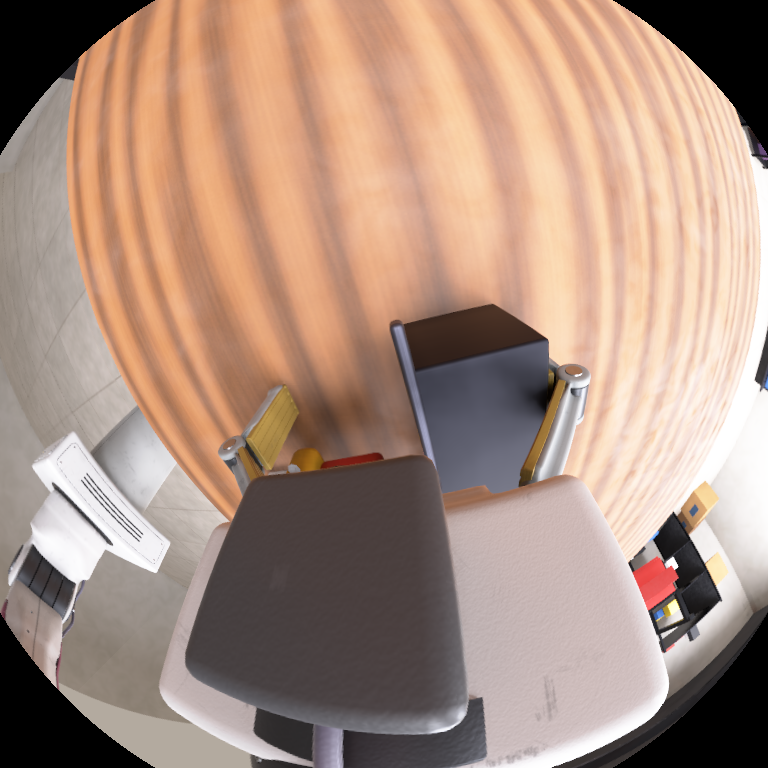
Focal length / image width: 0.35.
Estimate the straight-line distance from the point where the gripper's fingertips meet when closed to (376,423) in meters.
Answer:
0.042

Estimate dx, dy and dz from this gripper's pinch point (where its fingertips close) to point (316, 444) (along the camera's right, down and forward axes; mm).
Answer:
(-59, 54, 30)

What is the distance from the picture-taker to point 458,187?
11.7 cm

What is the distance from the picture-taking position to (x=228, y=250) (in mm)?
132

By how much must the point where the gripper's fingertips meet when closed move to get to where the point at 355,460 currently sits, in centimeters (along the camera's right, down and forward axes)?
(-2.4, 5.5, -0.5)

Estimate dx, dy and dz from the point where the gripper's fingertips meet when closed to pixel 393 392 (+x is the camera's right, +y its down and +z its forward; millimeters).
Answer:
(0, 12, 7)

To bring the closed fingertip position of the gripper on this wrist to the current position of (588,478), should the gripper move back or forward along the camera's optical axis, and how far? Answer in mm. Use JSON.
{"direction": "forward", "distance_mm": 63}

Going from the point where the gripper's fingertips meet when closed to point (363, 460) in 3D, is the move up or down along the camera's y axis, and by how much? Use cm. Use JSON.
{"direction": "down", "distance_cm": 5.5}

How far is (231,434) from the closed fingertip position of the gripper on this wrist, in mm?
147

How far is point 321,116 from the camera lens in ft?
0.311

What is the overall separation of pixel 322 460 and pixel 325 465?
0.011 meters

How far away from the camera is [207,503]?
1589mm

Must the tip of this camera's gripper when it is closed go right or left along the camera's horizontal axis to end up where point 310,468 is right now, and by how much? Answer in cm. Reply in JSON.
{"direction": "left", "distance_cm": 5.3}

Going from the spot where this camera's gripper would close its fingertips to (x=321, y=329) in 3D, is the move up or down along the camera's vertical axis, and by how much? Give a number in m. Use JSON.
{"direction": "up", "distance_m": 0.027}

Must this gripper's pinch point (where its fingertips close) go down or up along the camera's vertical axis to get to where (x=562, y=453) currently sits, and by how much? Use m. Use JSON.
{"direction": "down", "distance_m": 0.030}

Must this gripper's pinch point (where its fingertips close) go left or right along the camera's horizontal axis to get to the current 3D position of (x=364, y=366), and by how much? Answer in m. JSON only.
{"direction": "left", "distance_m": 0.018}

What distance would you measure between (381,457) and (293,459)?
6.0cm

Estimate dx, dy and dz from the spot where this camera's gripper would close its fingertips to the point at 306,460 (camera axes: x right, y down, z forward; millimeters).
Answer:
(-57, 56, -6)

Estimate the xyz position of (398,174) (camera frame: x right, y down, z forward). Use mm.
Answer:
(8, -113, 115)
